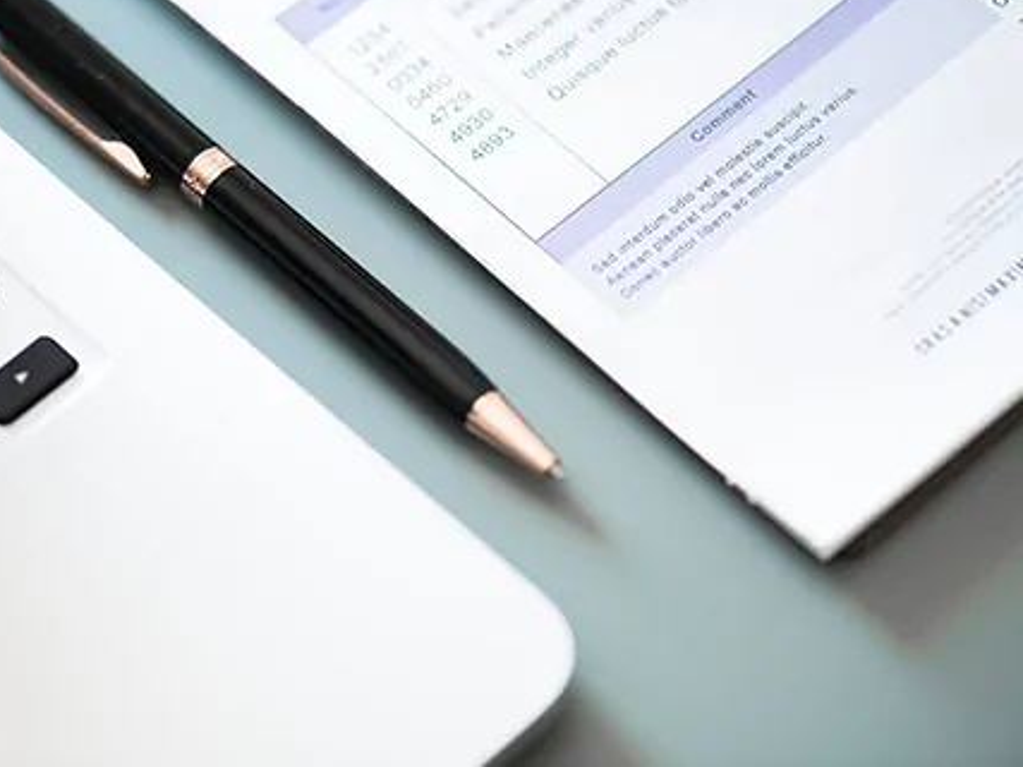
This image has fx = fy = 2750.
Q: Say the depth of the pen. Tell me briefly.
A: It's roughly 0.465 meters from the lens.
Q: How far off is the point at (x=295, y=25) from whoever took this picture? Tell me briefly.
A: I'd estimate 0.487 meters.
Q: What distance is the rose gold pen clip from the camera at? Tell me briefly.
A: Somewhere near 0.482 meters.
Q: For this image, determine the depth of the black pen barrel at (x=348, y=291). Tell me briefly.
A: Its depth is about 0.456 meters.
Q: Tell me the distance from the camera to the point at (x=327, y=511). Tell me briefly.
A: I'd say 0.429 meters.
